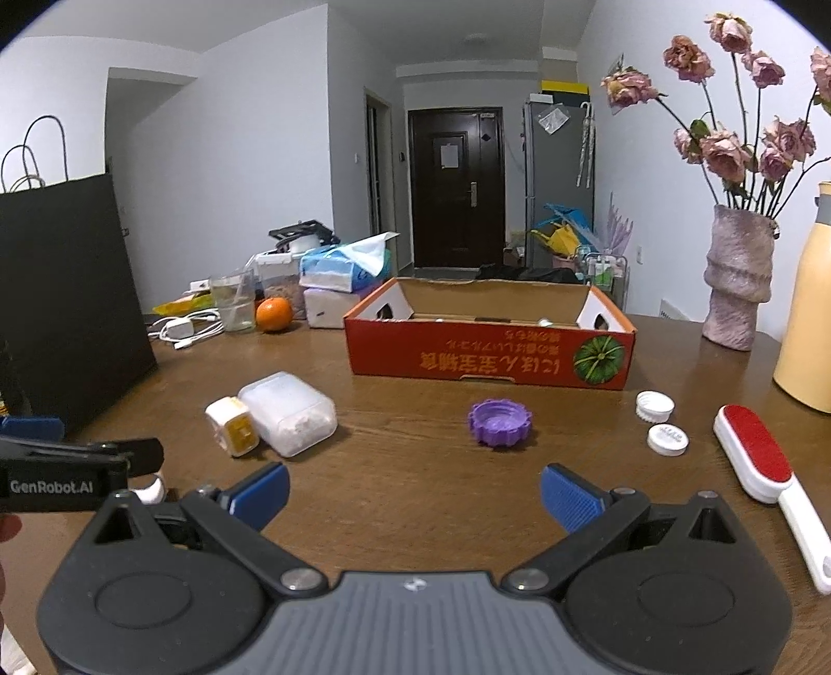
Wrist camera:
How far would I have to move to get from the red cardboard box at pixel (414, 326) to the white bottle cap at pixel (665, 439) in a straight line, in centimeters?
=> 28.1
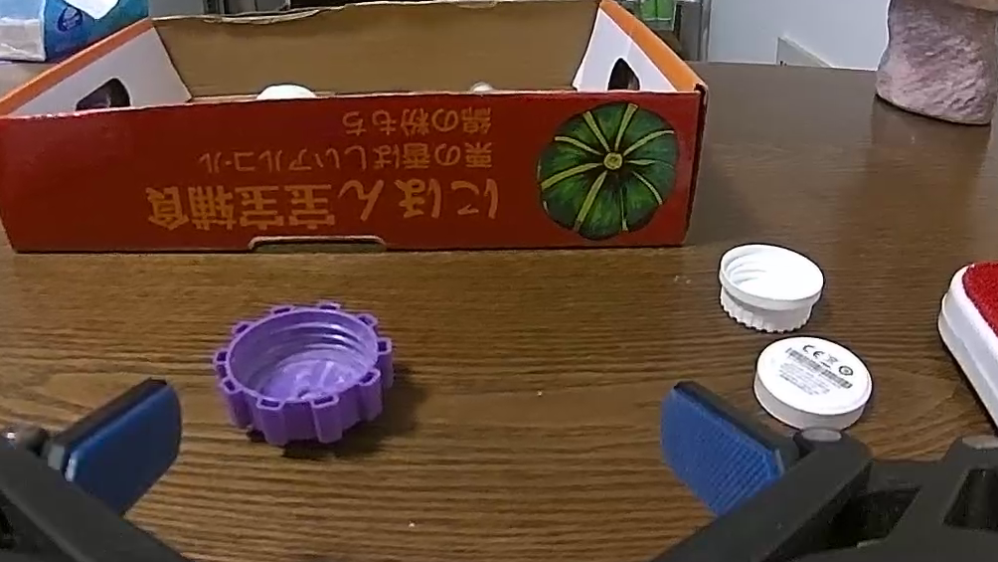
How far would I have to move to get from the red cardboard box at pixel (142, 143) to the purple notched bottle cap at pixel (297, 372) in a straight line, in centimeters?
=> 13.2
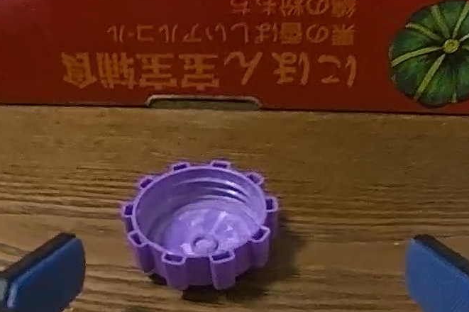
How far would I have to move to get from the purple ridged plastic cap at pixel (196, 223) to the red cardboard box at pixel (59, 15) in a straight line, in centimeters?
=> 13.3
